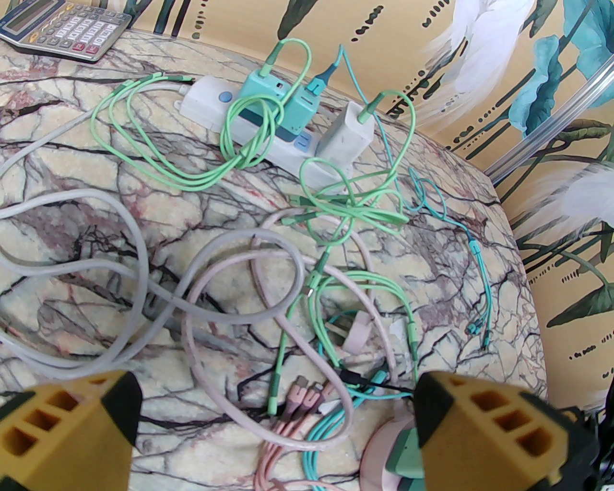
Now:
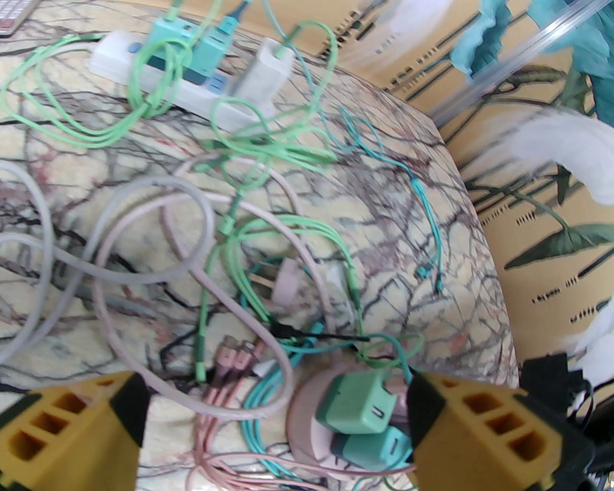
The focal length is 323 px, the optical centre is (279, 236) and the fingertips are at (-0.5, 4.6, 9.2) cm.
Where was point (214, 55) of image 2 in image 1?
[304, 116]
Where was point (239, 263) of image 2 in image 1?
[318, 313]
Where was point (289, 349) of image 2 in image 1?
[353, 393]
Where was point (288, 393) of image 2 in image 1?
[350, 434]
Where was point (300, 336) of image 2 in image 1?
[365, 383]
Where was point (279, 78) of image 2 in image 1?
[363, 144]
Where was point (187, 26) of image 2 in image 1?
[279, 83]
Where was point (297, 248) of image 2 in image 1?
[362, 301]
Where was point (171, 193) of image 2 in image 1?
[267, 247]
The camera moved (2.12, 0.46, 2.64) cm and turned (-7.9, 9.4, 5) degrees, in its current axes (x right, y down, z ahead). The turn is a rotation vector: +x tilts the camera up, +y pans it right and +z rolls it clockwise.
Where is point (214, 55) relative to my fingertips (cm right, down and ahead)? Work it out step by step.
In image 1: (304, 116)
Lens distortion: too large to triangulate
Depth: about 22.8 cm
Right of the camera: about -5.3 cm
Down from the camera: about -14.8 cm
Offset = (right, down, depth) - fingertips = (-5.3, -14.8, 22.8) - (-0.5, 4.6, 9.2) = (-4.8, -19.4, 13.6) cm
Between the fingers? no
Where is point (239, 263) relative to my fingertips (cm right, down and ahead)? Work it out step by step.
In image 1: (318, 313)
Lens distortion: small, but there's too little parallax to triangulate reliably
Depth: about 23.6 cm
Right of the camera = (x - centre x) * depth / focal length = (239 - 279) * 23.6 / 323 = -2.9 cm
Down from the camera = (y - centre y) * depth / focal length = (263 - 236) * 23.6 / 323 = 2.0 cm
Offset = (right, down, depth) - fingertips = (-2.9, 2.0, 23.6) - (-0.5, 4.6, 9.2) = (-2.4, -2.6, 14.4) cm
Between the fingers? no
